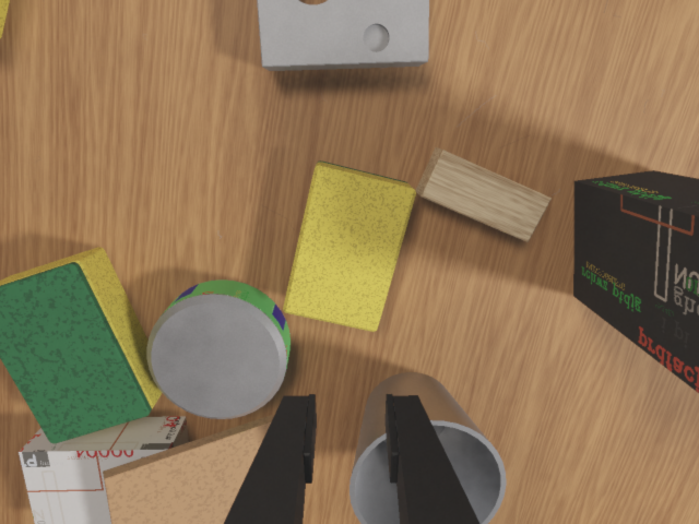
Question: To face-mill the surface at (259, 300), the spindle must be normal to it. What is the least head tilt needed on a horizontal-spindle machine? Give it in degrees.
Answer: 0

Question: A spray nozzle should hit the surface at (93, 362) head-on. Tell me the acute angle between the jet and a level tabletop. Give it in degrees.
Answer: 90

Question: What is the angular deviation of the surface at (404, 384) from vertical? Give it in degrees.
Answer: 10

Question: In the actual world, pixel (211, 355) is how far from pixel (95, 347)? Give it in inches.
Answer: 3

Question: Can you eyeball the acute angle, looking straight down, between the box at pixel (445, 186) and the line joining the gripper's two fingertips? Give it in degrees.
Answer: 23

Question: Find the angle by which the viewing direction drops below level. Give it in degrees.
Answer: 73

